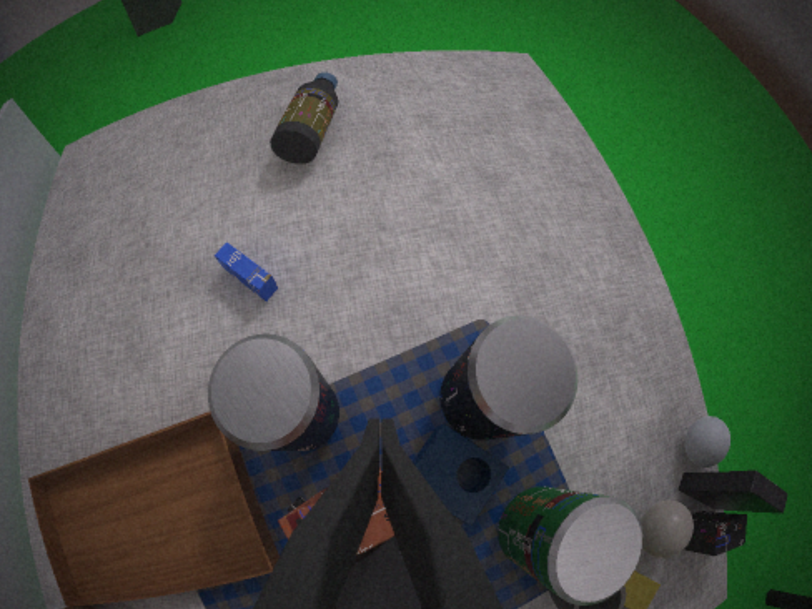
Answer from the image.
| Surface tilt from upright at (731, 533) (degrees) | 90° |
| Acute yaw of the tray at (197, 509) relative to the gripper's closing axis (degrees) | 22° |
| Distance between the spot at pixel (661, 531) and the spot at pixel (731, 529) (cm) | 8 cm |
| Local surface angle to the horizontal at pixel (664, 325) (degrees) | 0° |
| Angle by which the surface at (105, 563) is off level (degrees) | 0° |
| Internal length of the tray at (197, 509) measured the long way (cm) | 25 cm |
